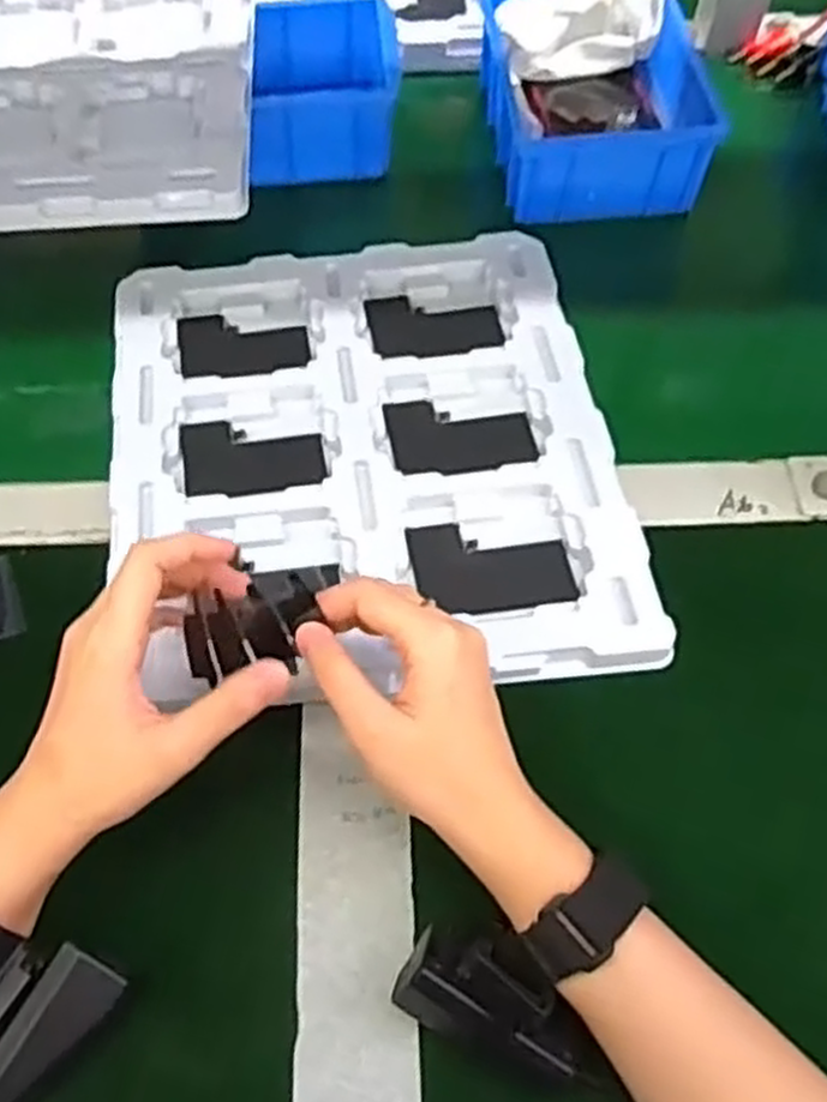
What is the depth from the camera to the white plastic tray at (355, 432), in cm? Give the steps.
Edge pixels: (110, 548), (650, 552)
Real size across the line of sight: about 30.3 cm
Size in pixels = sqrt((650 - 110)^2 + (552 - 548)^2) = 540 px
Focal length: about 930 px
Depth = focal length * real size / size in pixels = 930 * 30.3 / 540 = 52.2 cm
